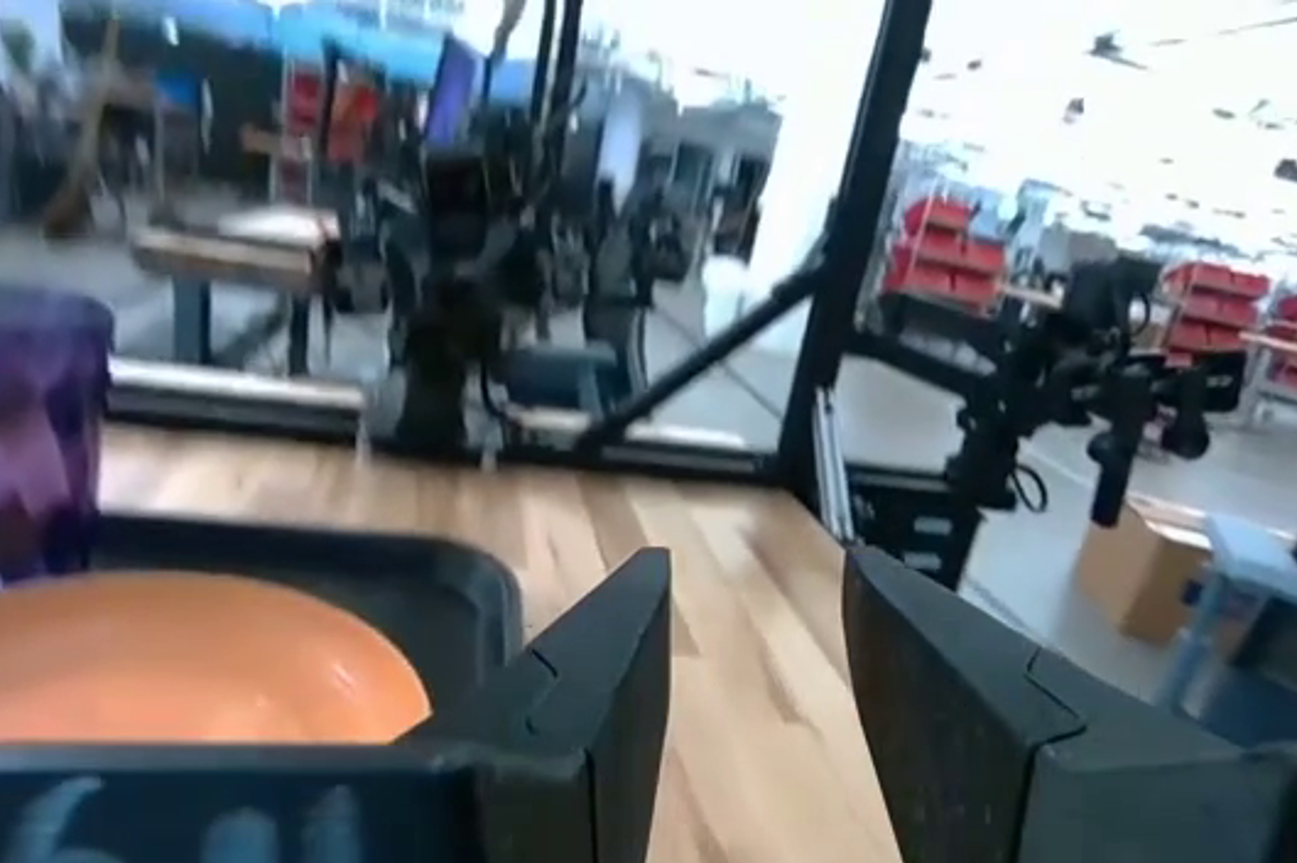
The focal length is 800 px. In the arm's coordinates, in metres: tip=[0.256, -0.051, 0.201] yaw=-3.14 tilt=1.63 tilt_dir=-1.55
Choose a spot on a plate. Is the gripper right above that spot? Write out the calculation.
Plate: pixel (126, 663)
Spot straight below the gripper: below the picture
Error right in the picture ≈ -0.245 m
Error up in the picture ≈ 0.224 m
Picture right, in the arm's axes = (cos(yaw), sin(yaw)) = (cos(-3.14), sin(-3.14)) = (-1.000, -0.002)
Picture up, in the arm's axes = (-sin(yaw), cos(yaw)) = (0.002, -1.000)
Move = error right × picture right + error up × picture up = -0.245 × (-1.000, -0.002) + 0.224 × (0.002, -1.000) = (0.245, -0.224) m
Goal = tip + move = (0.256, -0.051) + (0.245, -0.224) = (0.501, -0.275) m
Length of the move = √(0.245² + (-0.224)²) = 0.332 m
Lined up (within 0.02 m)? 0.332 ≥ 0.02, so no
